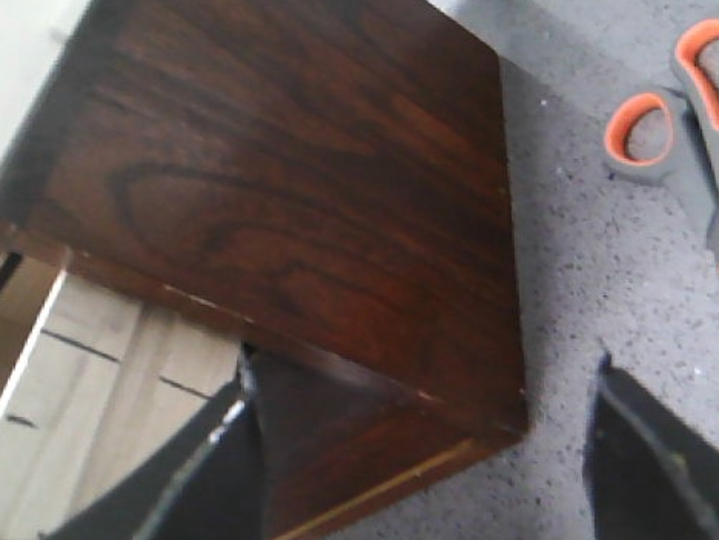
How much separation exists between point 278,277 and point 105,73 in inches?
3.41

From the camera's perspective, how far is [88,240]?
0.225 metres

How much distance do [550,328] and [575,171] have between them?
0.081 meters

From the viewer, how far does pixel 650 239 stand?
298 millimetres

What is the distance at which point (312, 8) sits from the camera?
1.102 ft

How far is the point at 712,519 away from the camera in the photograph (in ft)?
0.238

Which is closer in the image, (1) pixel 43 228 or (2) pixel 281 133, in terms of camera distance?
(1) pixel 43 228

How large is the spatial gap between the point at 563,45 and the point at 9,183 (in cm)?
30.4

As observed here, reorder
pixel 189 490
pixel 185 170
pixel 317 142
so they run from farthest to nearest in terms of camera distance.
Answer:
pixel 317 142, pixel 185 170, pixel 189 490

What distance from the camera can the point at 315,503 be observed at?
1.212 ft

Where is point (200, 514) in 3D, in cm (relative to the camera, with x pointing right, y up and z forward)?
(-1.7, -2.7, 8.8)

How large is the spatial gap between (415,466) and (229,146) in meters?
0.158

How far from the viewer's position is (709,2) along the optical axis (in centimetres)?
32.7

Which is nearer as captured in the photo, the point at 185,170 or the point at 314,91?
the point at 185,170

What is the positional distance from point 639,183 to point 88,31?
0.726 feet

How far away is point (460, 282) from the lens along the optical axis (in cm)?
32.4

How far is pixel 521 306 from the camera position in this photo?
34.6cm

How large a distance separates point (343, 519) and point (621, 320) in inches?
6.90

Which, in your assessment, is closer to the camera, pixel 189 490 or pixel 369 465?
pixel 189 490

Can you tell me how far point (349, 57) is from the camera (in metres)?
0.339

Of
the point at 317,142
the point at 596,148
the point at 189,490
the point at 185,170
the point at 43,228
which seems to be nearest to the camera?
the point at 189,490

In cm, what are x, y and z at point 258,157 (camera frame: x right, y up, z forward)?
(-3.6, 4.1, 27.6)

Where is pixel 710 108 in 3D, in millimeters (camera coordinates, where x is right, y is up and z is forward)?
(137, 63, 287)
